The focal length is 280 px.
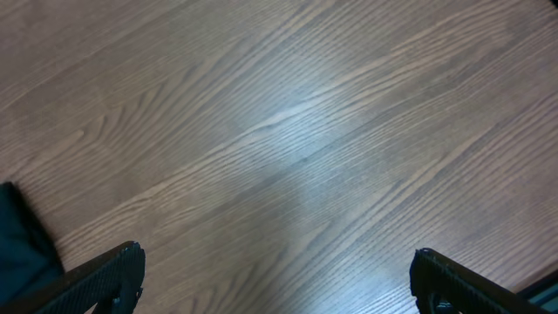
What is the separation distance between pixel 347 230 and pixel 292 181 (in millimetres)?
100

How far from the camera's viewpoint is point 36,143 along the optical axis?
0.400 m

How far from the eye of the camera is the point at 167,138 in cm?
39.7

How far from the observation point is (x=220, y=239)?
0.387 m

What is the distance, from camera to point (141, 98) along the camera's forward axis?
0.401m

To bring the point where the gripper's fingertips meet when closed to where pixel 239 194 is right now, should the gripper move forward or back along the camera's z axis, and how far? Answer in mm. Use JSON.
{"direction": "forward", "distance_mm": 295}

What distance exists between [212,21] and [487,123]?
414 millimetres

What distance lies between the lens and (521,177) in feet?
1.261

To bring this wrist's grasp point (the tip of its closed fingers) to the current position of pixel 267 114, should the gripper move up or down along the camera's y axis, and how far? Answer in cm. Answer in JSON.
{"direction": "up", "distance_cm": 9.4}

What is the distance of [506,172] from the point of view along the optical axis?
0.385 meters

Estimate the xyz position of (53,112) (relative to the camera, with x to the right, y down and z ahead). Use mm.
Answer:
(-325, -64, 402)

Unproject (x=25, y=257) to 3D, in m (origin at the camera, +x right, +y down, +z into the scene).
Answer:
(-0.316, 0.124, 0.349)

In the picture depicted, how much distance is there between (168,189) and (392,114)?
32.8 cm

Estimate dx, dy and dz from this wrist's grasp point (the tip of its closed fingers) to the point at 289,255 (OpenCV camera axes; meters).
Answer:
(0.013, 0.098, 0.289)

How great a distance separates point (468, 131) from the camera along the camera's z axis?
39.0 centimetres

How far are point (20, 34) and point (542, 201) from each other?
0.775m

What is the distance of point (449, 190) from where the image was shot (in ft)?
1.264

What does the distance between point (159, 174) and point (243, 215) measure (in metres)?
0.131

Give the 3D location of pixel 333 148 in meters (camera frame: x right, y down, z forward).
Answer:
(0.074, -0.013, 0.392)

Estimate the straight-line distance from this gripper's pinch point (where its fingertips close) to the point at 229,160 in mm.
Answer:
307

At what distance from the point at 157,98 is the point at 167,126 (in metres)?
0.044

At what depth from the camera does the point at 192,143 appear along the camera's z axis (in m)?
0.396
